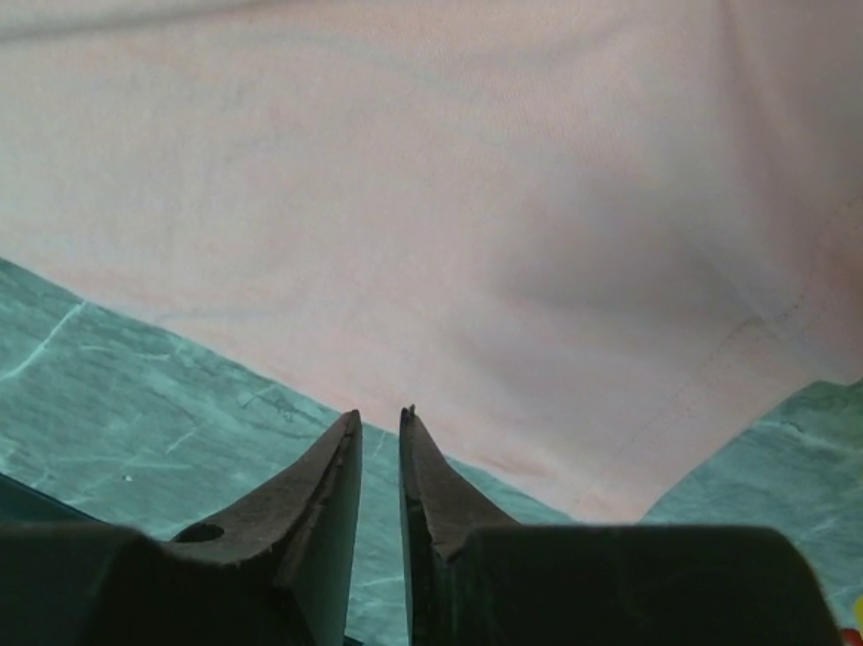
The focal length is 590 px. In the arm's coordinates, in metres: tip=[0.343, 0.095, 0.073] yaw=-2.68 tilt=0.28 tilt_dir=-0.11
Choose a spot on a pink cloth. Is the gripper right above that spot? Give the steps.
Pink cloth: at (563, 226)
Going straight down, the gripper lands at: (427, 292)
Offset right in the picture ≈ 0.039 m
Offset up in the picture ≈ 0.030 m
Picture right, in the arm's axes = (cos(yaw), sin(yaw)) = (cos(-2.68), sin(-2.68)) = (-0.895, -0.445)
Picture up, in the arm's axes = (-sin(yaw), cos(yaw)) = (0.445, -0.895)
Move = offset right × picture right + offset up × picture up = 0.039 × (-0.895, -0.445) + 0.030 × (0.445, -0.895) = (-0.022, -0.044) m
New position = tip + move = (0.343, 0.095) + (-0.022, -0.044) = (0.321, 0.051) m
Length of the move = √((-0.022)² + (-0.044)²) = 0.049 m
Lined up (within 0.02 m)? 0.049 ≥ 0.02, so no
